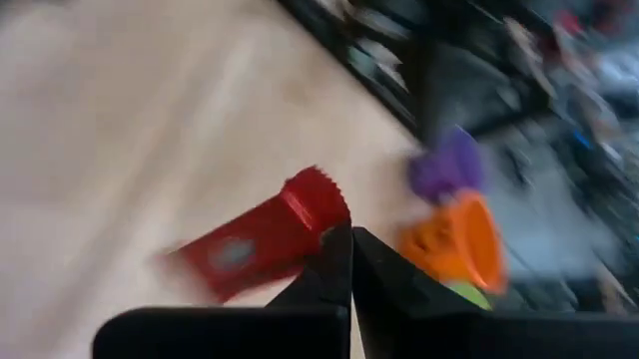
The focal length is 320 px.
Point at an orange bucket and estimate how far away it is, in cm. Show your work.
Position in the image: (451, 245)
Endpoints: (433, 213), (491, 292)
Span in the image = √((491 - 433)² + (292 - 213)²) = 98 px
True span ≈ 16.0 cm
Depth = focal length · true span / span in the image = 320 · 16.0 / 98 = 52.2 cm
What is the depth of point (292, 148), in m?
0.485
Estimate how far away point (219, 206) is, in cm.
38.1
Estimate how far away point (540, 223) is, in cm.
399.0
